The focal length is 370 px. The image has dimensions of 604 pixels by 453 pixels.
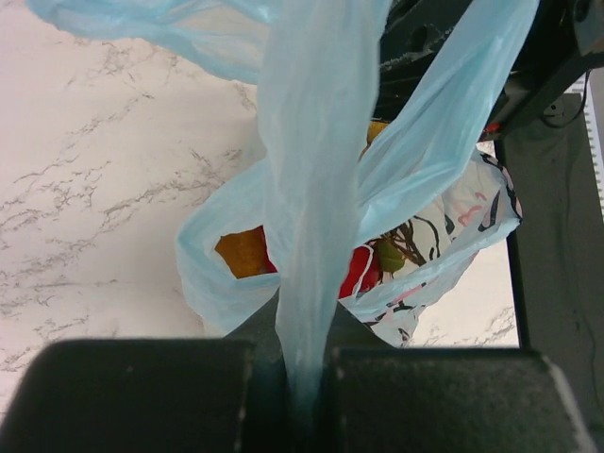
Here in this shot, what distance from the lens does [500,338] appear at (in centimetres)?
40.9

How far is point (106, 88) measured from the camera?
1.336 feet

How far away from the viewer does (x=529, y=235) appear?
16.81 inches

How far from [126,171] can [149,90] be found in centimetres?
9.7

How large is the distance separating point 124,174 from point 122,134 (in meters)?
0.045

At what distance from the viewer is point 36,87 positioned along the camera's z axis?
1.312 ft

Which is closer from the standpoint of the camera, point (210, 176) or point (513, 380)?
point (513, 380)

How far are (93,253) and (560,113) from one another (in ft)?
1.843

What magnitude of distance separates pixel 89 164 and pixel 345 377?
1.431ft

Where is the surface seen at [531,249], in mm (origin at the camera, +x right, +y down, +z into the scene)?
(260, 25, 425)

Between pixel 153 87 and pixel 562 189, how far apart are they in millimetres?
493

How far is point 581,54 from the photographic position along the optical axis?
10.3cm

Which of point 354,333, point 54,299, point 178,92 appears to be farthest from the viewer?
point 178,92

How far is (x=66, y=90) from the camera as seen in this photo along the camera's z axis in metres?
0.403

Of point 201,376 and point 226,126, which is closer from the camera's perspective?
point 201,376

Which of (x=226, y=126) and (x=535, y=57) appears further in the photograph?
(x=226, y=126)

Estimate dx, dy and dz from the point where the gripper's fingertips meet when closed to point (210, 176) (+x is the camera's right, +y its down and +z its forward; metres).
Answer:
(-0.104, -0.074, 0.255)

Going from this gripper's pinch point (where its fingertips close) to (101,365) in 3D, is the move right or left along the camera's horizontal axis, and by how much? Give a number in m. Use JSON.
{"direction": "left", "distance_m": 0.017}

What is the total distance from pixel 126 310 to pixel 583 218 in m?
0.525

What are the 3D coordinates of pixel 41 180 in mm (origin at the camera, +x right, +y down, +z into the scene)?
(-281, -49, 385)

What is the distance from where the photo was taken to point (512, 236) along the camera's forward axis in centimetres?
43.1

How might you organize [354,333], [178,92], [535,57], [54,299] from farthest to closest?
[178,92]
[54,299]
[535,57]
[354,333]

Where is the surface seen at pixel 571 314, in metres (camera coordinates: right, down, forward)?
(0.300, 0.099, 0.415)

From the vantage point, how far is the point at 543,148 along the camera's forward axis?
445 millimetres

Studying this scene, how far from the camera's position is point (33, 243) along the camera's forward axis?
0.375 meters

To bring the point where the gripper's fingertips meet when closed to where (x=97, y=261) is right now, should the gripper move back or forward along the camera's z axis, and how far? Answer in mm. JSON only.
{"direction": "forward", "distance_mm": 230}

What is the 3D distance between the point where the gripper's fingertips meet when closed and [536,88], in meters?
0.108
